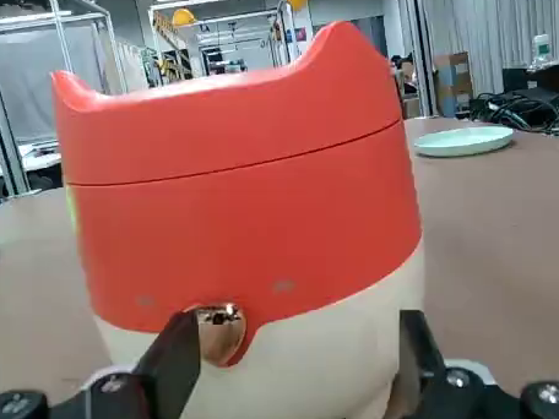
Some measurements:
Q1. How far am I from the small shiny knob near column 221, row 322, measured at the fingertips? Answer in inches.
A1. about 1.5 in

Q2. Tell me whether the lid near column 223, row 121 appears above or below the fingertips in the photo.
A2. above

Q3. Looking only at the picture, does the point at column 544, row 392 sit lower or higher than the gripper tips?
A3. lower

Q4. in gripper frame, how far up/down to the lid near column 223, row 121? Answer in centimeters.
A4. up: 6.6 cm

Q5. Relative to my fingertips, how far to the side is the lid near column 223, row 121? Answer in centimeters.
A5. left: 2.9 cm

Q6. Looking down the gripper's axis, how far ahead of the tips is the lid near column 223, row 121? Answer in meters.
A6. about 0.023 m

